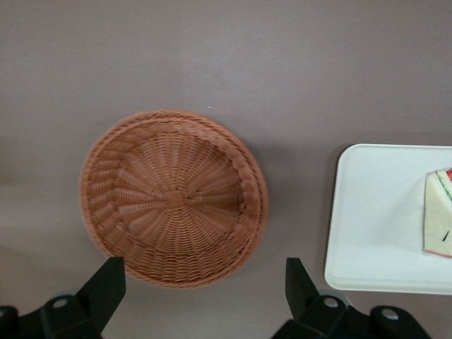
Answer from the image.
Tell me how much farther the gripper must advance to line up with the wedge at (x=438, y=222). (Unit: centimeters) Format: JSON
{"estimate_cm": 26.0}
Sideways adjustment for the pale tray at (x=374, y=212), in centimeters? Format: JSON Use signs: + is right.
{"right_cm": 26.3}
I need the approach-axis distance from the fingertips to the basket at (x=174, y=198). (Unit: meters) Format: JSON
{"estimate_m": 0.291}
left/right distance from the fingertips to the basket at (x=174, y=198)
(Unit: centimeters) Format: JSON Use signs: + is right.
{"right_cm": -7.6}
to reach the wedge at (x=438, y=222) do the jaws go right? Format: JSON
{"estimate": true}
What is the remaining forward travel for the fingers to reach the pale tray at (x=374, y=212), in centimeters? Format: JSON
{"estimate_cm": 29.2}
